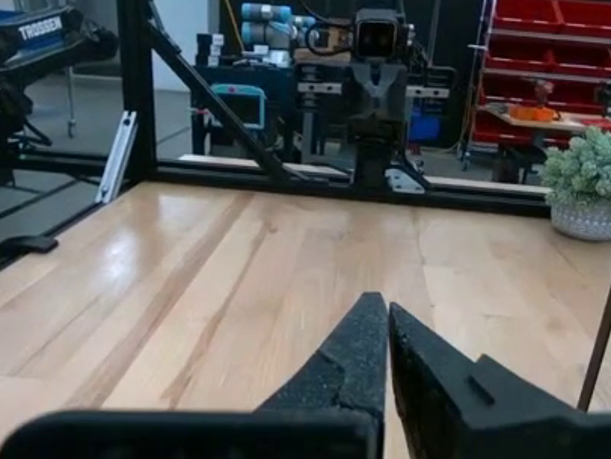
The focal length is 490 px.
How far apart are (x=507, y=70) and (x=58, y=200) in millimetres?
3309

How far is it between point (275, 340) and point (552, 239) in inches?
17.21

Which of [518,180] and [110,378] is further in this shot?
[518,180]

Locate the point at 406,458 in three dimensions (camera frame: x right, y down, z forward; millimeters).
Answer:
(61, 138, 293)

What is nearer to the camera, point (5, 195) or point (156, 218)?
point (156, 218)

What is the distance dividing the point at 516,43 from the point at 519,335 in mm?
3866

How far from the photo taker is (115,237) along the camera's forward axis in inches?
22.49

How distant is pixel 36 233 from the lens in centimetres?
57.3

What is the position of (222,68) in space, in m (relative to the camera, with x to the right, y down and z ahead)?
(-0.449, -0.878, 2.693)

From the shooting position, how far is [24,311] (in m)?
0.424

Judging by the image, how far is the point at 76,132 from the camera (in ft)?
13.879

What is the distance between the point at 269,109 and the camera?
2743 mm

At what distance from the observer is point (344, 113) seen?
552 mm

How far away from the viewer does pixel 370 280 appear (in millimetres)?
505

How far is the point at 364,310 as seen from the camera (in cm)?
9.7

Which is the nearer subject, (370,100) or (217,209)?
(370,100)

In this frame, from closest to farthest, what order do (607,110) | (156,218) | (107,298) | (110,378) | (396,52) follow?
(110,378)
(107,298)
(396,52)
(156,218)
(607,110)

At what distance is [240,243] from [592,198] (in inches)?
17.02

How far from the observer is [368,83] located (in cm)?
50.5

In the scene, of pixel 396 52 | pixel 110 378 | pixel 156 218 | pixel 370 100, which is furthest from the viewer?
pixel 156 218

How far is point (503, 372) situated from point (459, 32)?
4.315m

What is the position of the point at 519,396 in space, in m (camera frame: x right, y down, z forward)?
(0.027, 0.021, 0.061)

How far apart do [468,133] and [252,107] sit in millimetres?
1967
